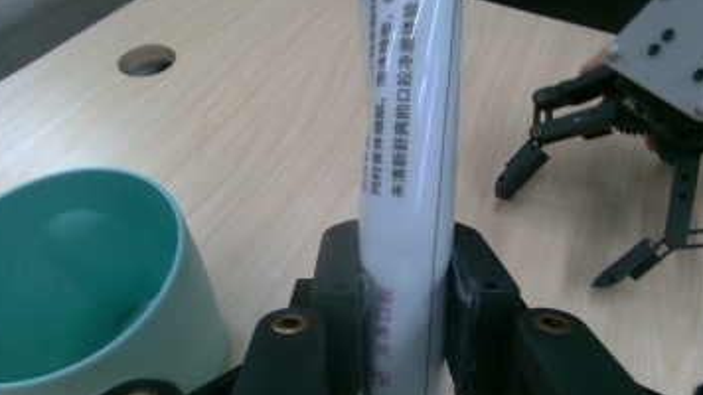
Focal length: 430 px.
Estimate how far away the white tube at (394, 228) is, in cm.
9.0
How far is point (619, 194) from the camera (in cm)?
30.5
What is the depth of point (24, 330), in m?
0.176
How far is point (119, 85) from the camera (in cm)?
36.1
